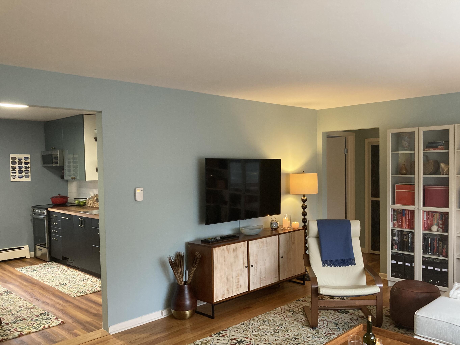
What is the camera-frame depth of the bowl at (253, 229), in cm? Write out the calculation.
Edges: (240, 231), (263, 227)
Physical span across the line of sight: about 27.8 cm
Apparent span = sqrt((263 - 240)^2 + (231 - 227)^2) = 23 px
Focal length: about 410 px
Depth = focal length * physical span / apparent span = 410 * 27.8 / 23 = 495.6 cm
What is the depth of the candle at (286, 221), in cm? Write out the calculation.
Edges: (286, 214), (286, 229)
Physical span across the line of sight: about 18.9 cm
Apparent span = 229 - 214 = 15 px
Depth = focal length * physical span / apparent span = 410 * 18.9 / 15 = 516.6 cm
